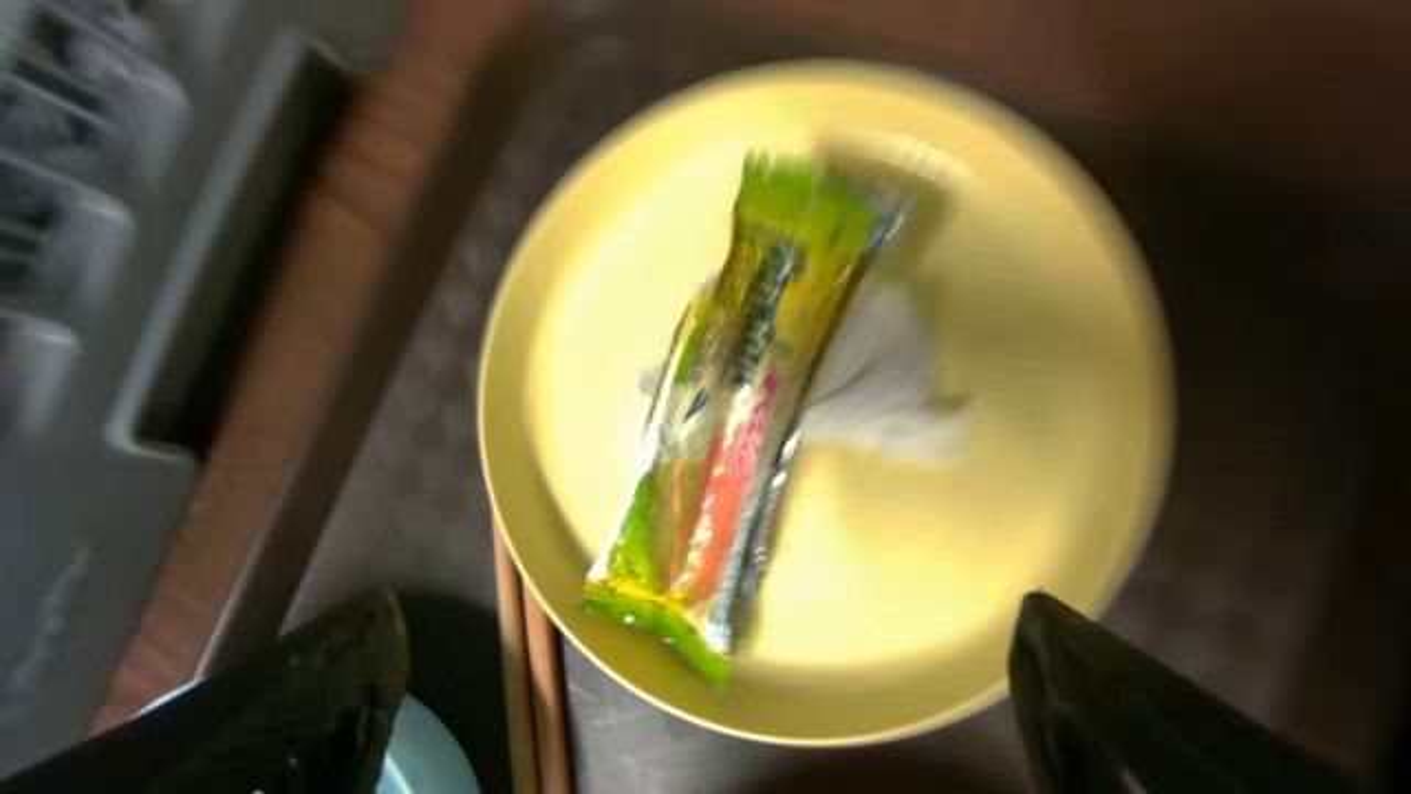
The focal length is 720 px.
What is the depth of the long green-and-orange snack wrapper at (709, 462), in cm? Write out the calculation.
Actual span: about 13.2 cm
Edge pixels: (655, 634), (806, 164)
Span in pixels = sqrt((806 - 655)^2 + (634 - 164)^2) = 494 px
Depth = focal length * actual span / span in pixels = 720 * 13.2 / 494 = 19.2 cm
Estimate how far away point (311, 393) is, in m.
0.250
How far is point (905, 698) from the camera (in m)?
0.188
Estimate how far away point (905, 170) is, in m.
0.204
